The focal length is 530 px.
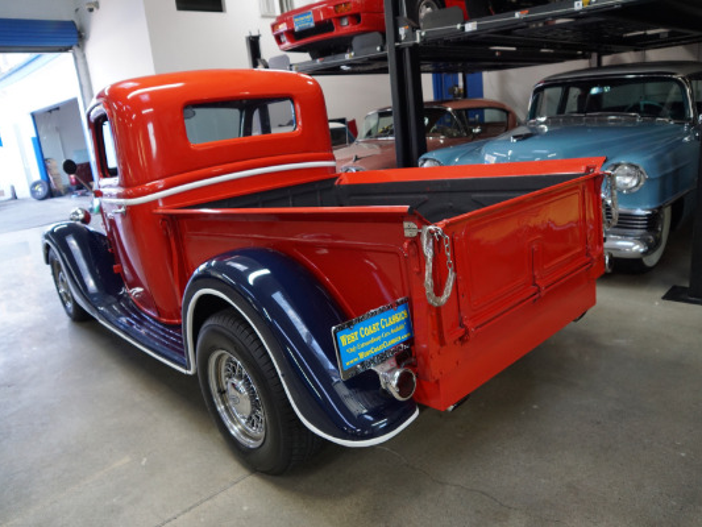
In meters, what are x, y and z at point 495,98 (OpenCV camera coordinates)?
(3.03, -3.45, 11.02)

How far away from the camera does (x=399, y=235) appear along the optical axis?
1650 millimetres

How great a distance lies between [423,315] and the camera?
1676 mm

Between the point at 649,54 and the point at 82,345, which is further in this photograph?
the point at 649,54

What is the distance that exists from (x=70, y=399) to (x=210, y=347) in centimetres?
144

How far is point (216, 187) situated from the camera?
3.01 metres

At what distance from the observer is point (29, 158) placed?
1838 centimetres

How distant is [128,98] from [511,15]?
298 centimetres

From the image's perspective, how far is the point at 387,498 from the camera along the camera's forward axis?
6.78 feet

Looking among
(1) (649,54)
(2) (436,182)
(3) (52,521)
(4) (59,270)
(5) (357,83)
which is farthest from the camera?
(5) (357,83)

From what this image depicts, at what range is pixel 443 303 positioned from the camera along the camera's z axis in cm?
166

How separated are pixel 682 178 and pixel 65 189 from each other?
17884mm

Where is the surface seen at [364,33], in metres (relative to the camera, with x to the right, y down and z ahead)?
(0.14, -2.46, 5.66)

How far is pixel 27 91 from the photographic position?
648 inches

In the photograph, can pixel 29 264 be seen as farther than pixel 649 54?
No

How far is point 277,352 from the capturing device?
6.19ft

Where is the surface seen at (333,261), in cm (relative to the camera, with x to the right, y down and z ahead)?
(-6, -1, 198)

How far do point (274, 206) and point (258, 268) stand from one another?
46.4 inches

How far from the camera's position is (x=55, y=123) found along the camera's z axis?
18871 millimetres

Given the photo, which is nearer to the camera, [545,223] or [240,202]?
[545,223]

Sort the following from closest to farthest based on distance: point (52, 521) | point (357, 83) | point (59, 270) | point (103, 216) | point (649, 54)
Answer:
point (52, 521) < point (103, 216) < point (59, 270) < point (649, 54) < point (357, 83)

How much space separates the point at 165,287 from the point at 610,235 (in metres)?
3.11

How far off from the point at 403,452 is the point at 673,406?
1.31 m
